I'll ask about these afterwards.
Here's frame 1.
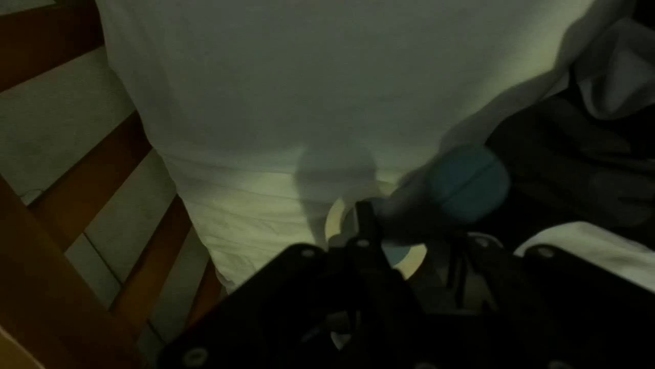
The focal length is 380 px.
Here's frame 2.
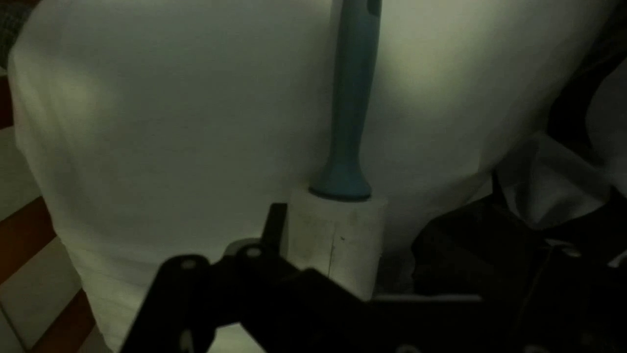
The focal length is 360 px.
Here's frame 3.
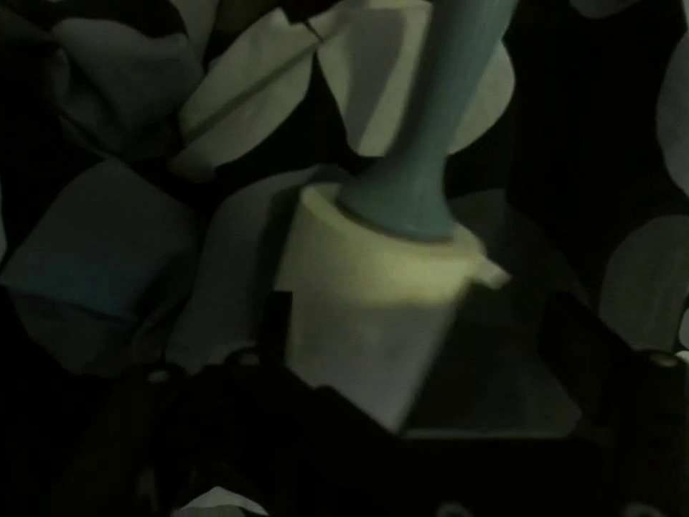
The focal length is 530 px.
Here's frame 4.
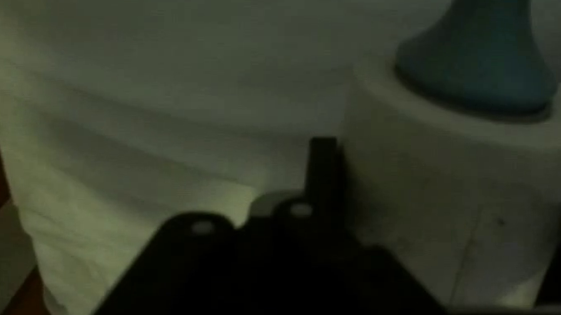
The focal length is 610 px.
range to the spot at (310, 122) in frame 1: 28.3 centimetres
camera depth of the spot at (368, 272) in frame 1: 10.2 centimetres
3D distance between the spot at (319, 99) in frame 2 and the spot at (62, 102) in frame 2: 16.1 centimetres
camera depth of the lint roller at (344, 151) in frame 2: 20.6 centimetres
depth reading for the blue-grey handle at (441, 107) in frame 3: 14.6 centimetres
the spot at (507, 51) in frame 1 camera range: 25.8 centimetres
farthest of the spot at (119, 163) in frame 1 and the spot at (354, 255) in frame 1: the spot at (119, 163) in frame 1
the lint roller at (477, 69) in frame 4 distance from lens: 12.7 centimetres
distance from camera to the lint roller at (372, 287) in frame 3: 15.9 centimetres
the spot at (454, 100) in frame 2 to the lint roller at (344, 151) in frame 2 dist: 8.7 centimetres
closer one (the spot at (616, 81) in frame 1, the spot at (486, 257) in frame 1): the spot at (486, 257) in frame 1
